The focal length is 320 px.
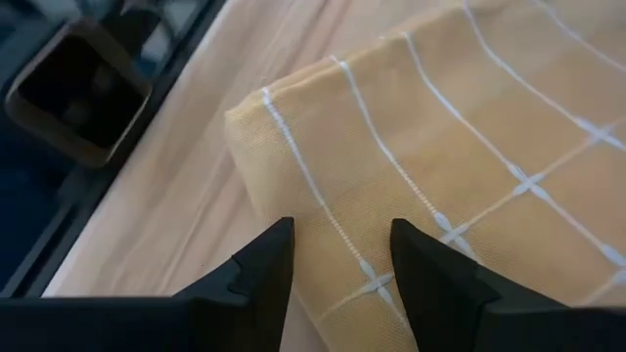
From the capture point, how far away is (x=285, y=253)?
0.082m

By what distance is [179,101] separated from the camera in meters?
0.142

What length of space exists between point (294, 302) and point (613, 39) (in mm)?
143

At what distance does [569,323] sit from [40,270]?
0.160 metres

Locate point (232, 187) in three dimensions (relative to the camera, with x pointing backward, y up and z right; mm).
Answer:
(-110, -3, -28)

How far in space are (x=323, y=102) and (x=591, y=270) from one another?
0.091m

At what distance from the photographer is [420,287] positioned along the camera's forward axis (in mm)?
82

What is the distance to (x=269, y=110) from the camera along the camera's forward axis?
0.107m

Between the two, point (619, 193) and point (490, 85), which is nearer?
point (619, 193)

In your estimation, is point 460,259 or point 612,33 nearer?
point 460,259

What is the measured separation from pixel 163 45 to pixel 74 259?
4.29 inches

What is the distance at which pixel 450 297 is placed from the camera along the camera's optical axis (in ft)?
0.222

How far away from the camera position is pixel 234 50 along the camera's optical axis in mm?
150

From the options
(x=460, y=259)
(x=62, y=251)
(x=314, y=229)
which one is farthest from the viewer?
(x=62, y=251)

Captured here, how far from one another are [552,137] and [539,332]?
0.257ft

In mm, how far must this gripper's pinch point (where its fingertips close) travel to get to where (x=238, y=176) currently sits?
42

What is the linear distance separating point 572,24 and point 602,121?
4.3 centimetres

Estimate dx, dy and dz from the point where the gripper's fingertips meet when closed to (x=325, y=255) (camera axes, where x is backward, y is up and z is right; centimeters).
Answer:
(1.3, -0.5, -0.7)

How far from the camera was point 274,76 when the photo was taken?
138 millimetres

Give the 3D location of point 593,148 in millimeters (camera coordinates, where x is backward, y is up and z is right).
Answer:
(-96, 9, 86)

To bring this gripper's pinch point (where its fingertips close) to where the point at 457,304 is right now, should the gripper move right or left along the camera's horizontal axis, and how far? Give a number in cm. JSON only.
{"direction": "right", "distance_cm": 2.0}

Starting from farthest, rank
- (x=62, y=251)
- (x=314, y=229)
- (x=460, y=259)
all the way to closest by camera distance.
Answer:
(x=62, y=251), (x=314, y=229), (x=460, y=259)

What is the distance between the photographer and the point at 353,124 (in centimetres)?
10.8

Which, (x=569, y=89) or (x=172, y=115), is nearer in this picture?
(x=569, y=89)

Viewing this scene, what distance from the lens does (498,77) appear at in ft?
0.370

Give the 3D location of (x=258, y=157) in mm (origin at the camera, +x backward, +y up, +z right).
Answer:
(-105, 7, -18)

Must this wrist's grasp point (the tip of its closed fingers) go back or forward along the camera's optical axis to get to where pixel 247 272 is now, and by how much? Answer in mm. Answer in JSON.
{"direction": "back", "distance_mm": 43}
